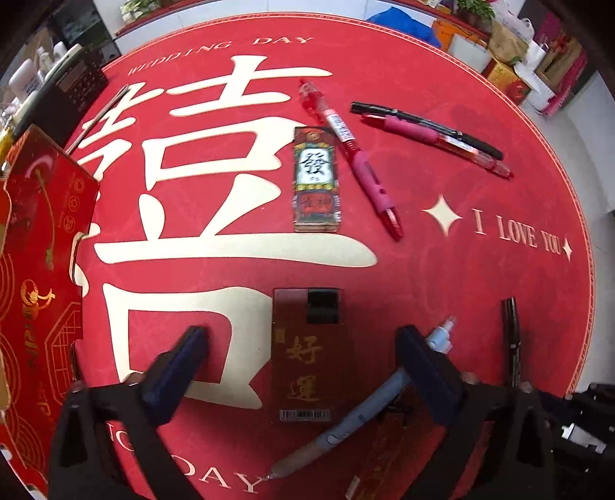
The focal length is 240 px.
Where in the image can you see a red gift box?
[39,269]

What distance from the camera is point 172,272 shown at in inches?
4.76

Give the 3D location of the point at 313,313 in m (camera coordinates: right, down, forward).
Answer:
(0.005, 0.025, 0.111)

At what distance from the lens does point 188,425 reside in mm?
102

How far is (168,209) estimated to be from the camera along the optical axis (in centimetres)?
12.9

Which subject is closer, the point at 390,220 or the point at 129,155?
the point at 390,220

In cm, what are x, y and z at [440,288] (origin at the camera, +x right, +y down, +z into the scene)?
(8.0, 1.6, 11.9)

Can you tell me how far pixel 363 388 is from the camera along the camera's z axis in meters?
0.108

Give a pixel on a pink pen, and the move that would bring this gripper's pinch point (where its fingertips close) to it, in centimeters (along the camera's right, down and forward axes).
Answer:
[361,169], offset (3.4, -8.7, -0.6)

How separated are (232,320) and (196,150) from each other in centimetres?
11.5

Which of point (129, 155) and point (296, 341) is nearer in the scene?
point (296, 341)

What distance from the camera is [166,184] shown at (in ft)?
0.438

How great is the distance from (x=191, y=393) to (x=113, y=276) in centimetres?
9.1

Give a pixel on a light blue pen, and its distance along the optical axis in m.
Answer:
(384, 396), 0.098 m

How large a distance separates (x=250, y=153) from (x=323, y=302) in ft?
0.334

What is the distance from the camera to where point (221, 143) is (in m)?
0.140

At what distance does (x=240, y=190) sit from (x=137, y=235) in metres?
0.075

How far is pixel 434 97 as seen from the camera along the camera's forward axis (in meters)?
0.157

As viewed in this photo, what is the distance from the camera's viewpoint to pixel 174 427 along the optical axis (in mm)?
101

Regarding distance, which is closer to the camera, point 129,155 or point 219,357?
point 219,357
